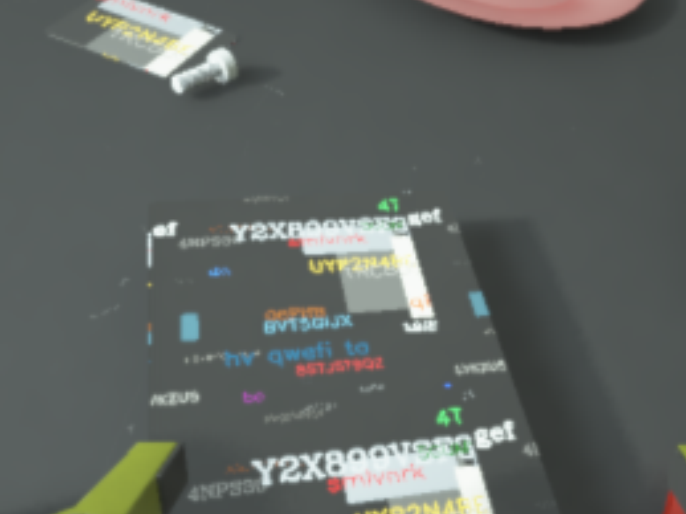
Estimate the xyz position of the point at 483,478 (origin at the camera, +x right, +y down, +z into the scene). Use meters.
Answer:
(0.043, 0.068, 0.217)

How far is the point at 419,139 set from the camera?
1.250 ft

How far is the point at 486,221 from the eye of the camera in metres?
0.34

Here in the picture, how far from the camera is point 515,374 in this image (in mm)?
278

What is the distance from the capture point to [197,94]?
0.39 metres

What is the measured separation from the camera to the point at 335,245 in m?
0.29

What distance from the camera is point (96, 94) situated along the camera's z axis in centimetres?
38.8

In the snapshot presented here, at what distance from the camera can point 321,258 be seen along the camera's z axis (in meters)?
0.28

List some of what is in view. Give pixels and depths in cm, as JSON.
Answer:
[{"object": "bolt", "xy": [213, 72], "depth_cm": 39.3}, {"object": "book", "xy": [335, 441], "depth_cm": 22.4}, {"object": "card", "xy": [141, 35], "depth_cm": 42.7}]

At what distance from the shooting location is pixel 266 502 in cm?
20.9
